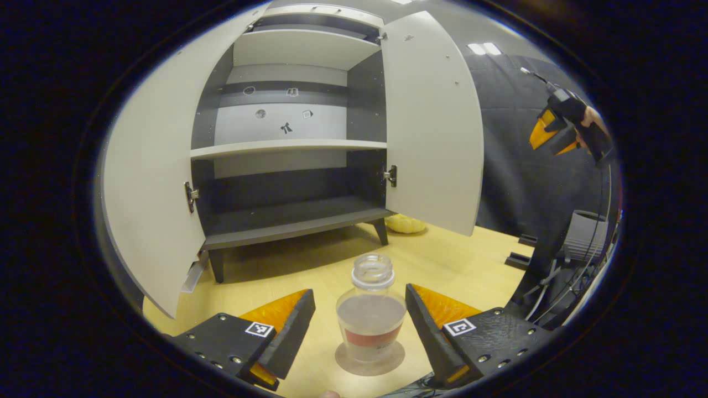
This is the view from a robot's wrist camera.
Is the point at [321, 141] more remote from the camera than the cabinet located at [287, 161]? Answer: no
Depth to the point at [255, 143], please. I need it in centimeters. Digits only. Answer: 29
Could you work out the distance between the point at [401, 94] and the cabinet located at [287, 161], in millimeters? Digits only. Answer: 447
